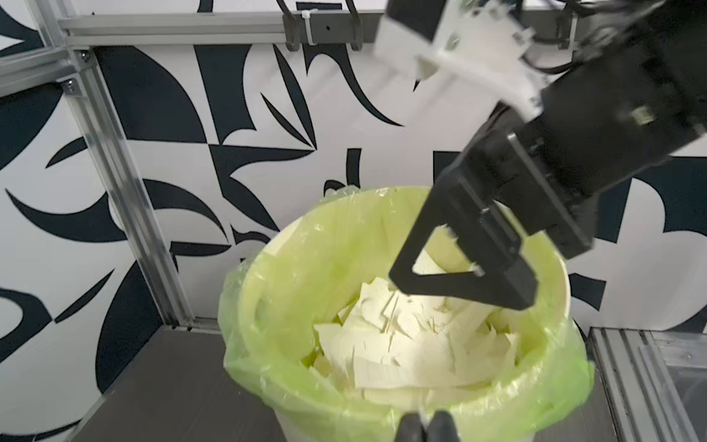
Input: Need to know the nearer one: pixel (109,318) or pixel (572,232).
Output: pixel (572,232)
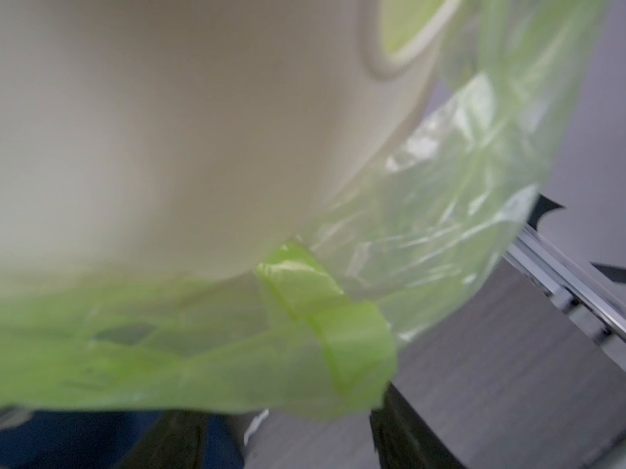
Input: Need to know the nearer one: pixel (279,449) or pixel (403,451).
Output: pixel (403,451)
